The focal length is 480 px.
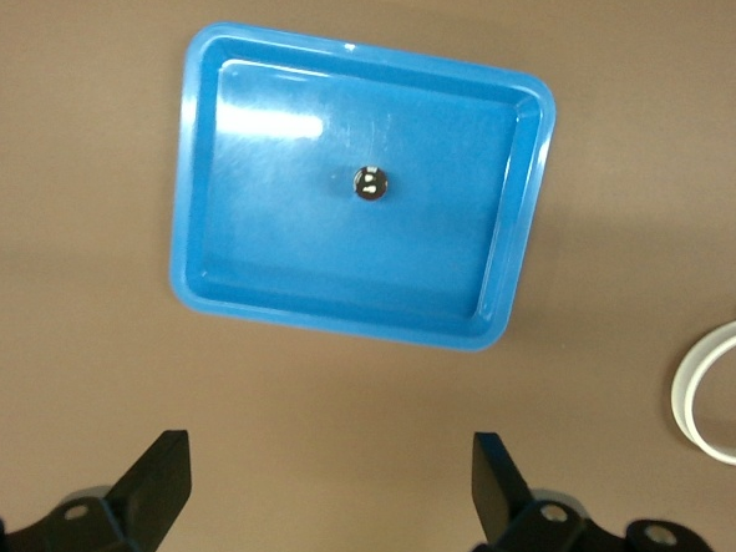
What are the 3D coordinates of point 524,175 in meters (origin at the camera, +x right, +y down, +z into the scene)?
(0.148, -0.095, 0.456)

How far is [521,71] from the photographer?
456 mm

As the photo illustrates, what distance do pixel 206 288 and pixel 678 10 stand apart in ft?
1.702

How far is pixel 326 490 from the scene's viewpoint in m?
0.552

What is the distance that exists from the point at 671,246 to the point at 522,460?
28.3cm

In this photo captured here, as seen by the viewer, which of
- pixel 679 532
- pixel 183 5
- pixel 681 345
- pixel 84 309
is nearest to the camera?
pixel 679 532

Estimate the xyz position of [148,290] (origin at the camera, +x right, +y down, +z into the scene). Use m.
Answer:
(-0.225, 0.015, 0.490)

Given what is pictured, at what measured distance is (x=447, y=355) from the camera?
51.9cm

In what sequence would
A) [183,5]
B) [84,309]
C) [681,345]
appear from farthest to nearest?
[681,345] > [84,309] > [183,5]

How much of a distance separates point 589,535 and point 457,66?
0.402 m

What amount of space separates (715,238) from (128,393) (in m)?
0.640

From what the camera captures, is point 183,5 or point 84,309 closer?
point 183,5

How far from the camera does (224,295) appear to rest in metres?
0.477

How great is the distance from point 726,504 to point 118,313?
2.390ft

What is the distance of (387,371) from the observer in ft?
1.708

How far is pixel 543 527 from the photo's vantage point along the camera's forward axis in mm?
100

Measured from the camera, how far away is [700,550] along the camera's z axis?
94 mm

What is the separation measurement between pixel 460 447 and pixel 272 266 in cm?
29.2

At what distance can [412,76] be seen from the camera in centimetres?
43.5

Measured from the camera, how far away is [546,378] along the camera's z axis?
53.0cm

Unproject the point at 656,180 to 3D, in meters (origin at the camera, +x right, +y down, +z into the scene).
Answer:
(0.289, -0.096, 0.484)

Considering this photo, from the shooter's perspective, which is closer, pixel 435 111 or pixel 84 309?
pixel 435 111
